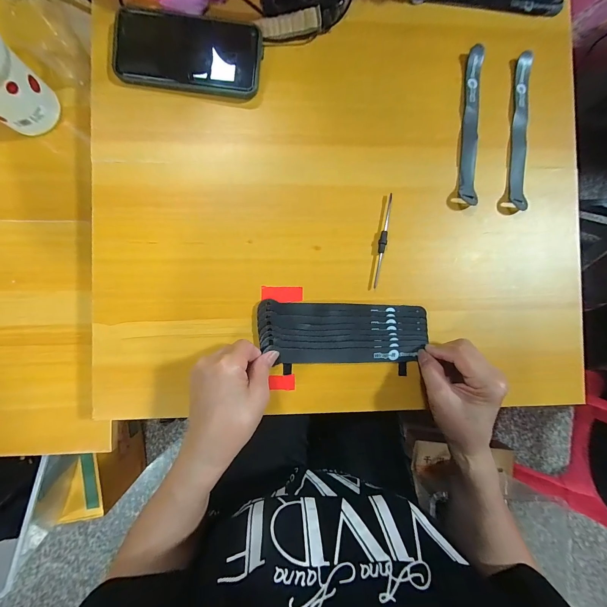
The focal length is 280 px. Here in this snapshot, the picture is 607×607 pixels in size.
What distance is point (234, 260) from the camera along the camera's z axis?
13.08 inches

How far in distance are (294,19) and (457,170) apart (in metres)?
0.263

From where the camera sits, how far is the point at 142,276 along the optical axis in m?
0.319

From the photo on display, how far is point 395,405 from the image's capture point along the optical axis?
336mm

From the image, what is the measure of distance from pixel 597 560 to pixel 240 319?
1.536 m

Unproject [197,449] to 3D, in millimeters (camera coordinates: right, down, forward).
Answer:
(-97, 134, 260)

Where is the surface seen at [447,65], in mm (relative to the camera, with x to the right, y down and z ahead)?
(180, -299, 355)

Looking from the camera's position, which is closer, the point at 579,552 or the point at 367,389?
the point at 367,389

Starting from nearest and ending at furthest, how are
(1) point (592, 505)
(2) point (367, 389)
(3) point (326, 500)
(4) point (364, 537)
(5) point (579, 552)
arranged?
1. (4) point (364, 537)
2. (3) point (326, 500)
3. (2) point (367, 389)
4. (1) point (592, 505)
5. (5) point (579, 552)

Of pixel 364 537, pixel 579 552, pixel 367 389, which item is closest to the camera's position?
pixel 364 537

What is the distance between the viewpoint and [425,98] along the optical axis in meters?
0.364

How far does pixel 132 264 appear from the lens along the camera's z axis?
1.052 ft

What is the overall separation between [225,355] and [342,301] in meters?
0.150

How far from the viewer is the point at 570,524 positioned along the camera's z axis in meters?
0.984

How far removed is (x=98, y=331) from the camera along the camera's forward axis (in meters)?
0.324

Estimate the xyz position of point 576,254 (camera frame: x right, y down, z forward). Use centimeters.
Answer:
(34.0, -6.1, 35.3)

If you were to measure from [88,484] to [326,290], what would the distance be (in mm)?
740

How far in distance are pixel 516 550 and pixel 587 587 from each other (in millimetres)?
1219

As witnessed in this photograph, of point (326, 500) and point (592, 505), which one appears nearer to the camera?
point (326, 500)

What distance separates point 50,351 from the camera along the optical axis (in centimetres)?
36.1

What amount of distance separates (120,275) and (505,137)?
496 mm

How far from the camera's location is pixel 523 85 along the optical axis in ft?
1.155

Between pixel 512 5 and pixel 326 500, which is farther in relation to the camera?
pixel 512 5
